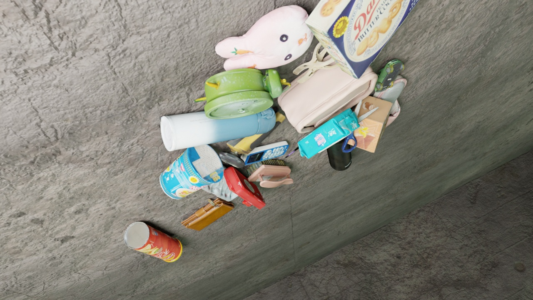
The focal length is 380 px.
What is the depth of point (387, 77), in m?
0.868
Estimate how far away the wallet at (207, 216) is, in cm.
109.1
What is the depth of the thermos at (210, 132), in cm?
72.4
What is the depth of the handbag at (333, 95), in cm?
83.4
